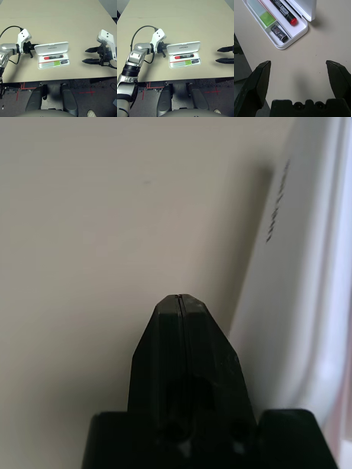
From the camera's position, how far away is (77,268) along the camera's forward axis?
18.4 centimetres

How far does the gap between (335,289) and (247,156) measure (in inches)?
6.68

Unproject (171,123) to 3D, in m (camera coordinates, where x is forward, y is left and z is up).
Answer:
(0.253, 0.004, 0.142)

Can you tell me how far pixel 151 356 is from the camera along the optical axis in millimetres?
84

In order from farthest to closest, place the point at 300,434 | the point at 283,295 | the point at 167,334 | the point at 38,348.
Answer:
1. the point at 38,348
2. the point at 283,295
3. the point at 167,334
4. the point at 300,434

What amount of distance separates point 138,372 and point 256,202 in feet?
0.56

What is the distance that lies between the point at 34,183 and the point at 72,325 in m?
0.12

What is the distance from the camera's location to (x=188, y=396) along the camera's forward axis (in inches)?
2.85

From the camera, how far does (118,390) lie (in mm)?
154

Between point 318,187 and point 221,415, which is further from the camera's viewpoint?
point 318,187

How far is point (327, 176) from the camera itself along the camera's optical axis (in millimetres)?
116

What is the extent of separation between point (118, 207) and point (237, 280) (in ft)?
0.31

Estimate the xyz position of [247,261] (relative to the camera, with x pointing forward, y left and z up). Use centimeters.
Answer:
(19.4, -4.5, 2.0)

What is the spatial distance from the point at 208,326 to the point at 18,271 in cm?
14.1

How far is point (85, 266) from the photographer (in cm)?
18.5

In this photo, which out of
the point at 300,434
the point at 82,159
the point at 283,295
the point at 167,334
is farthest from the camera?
the point at 82,159

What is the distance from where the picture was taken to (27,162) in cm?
22.5

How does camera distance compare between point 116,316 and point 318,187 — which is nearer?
point 318,187

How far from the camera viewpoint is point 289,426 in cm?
6.2

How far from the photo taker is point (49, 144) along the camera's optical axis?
23.5 centimetres

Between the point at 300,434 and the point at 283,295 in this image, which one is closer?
the point at 300,434

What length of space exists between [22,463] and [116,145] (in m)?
0.22

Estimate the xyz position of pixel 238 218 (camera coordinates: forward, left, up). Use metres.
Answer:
(0.208, -0.042, 0.051)
